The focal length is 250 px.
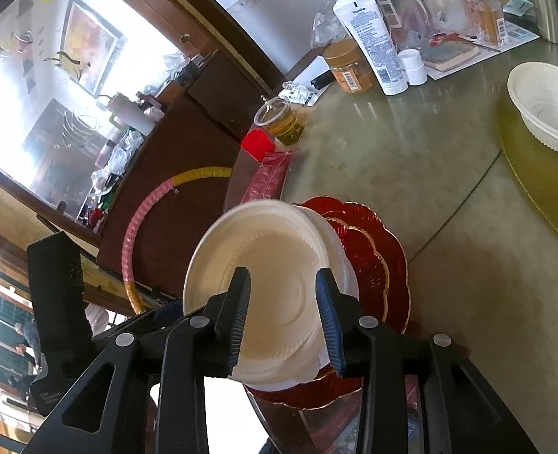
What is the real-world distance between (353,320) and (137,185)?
1084 millimetres

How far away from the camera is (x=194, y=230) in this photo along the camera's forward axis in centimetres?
108.2

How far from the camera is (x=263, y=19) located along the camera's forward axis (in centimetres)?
132.6

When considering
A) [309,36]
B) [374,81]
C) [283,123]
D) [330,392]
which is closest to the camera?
[330,392]

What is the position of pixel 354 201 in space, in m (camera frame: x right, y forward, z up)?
(0.099, 0.319, 0.034)

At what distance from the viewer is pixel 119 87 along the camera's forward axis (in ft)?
3.448

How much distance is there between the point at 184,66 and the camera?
104.5 cm

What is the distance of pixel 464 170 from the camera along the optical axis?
238 millimetres

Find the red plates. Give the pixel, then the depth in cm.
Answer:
(382,275), 19.7 cm

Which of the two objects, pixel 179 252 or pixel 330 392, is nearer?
pixel 330 392

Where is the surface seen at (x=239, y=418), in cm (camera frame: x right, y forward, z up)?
(-5.4, 26.8, -26.3)

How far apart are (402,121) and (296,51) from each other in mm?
1643

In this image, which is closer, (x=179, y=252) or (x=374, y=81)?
(x=374, y=81)

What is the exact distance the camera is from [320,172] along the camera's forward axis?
0.379 m

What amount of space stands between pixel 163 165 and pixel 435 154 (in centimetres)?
105.8

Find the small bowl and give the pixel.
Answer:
[556,112]

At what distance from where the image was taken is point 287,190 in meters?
0.404

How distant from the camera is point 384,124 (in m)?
0.339

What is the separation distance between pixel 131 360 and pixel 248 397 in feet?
0.934
